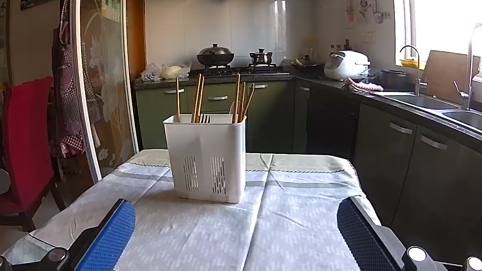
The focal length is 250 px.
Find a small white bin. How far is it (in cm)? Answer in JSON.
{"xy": [206, 154], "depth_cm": 43.3}
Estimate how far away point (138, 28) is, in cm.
200.8
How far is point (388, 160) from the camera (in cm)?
93.7
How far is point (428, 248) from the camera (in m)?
0.65
